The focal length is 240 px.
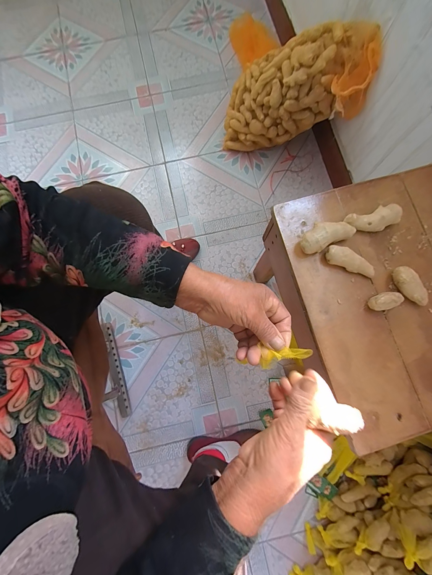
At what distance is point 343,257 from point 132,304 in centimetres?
62.5

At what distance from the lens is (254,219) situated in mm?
828

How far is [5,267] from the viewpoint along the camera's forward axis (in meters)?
0.238

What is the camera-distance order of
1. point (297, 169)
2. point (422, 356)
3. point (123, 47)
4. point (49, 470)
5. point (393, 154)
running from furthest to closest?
point (123, 47)
point (297, 169)
point (393, 154)
point (422, 356)
point (49, 470)

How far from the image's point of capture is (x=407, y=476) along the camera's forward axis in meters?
0.595

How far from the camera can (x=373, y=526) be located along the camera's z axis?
56.2 centimetres

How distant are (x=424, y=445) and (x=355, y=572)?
342 millimetres

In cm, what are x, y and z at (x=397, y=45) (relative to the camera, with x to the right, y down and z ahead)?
(39.7, -53.0, 52.0)

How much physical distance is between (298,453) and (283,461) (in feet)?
0.048

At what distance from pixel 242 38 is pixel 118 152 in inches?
27.56

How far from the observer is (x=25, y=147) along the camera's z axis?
93.6 centimetres

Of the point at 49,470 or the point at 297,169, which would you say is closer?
the point at 49,470

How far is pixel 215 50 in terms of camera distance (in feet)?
3.422

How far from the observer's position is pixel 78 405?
0.767 feet

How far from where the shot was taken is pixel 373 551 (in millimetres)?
545

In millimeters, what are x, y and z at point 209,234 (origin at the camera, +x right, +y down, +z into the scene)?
(-23, -184, 820)

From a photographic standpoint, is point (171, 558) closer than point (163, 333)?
Yes

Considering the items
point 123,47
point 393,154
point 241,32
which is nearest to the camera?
point 393,154

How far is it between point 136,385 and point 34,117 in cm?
117.5

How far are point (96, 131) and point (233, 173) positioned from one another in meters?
0.592

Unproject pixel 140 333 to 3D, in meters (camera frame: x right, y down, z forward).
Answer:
(-0.238, 0.147, 0.752)

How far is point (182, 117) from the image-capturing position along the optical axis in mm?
948

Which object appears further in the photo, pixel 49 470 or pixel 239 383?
pixel 239 383
